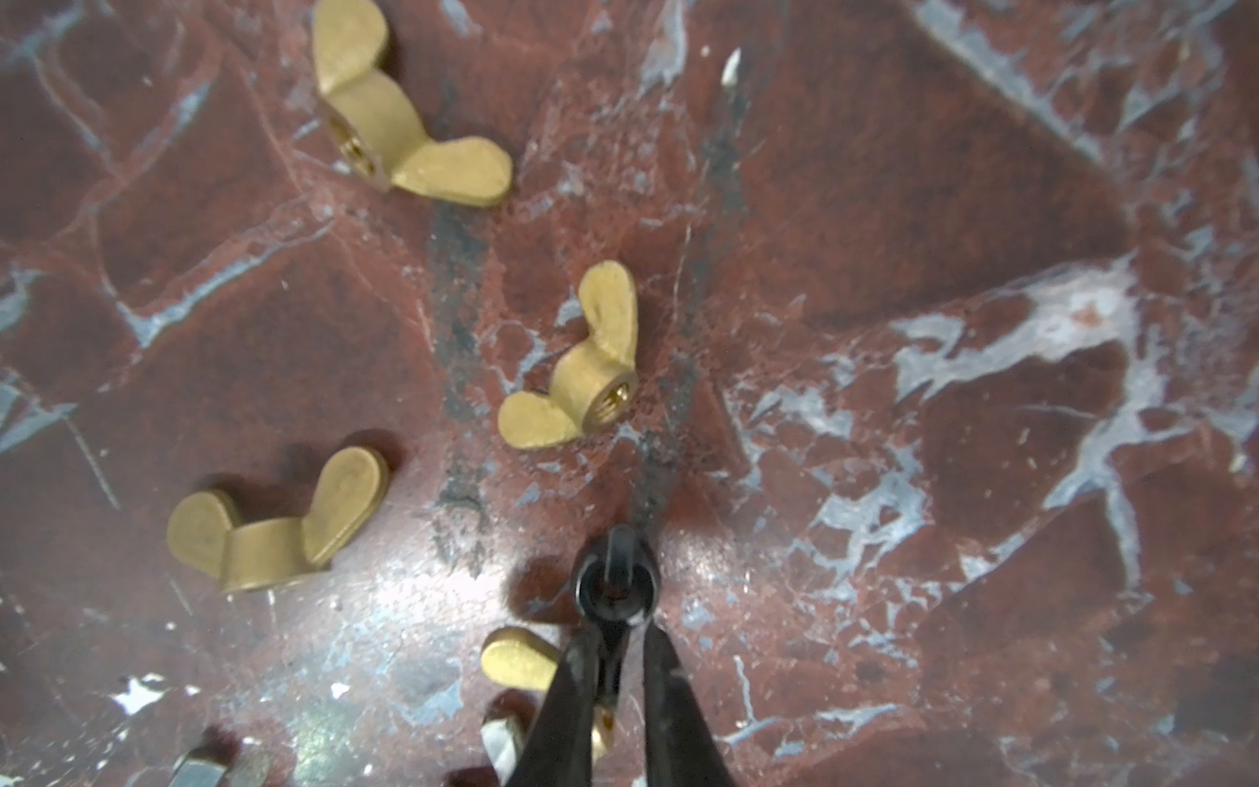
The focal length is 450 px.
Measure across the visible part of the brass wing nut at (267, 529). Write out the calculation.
Real size ≈ 4.8 cm
Edges: (175, 557), (383, 495)
Size in the image = √((383 − 175)² + (557 − 495)²) = 217 px
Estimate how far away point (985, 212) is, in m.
0.088
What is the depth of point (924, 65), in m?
0.082
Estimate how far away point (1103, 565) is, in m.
0.107
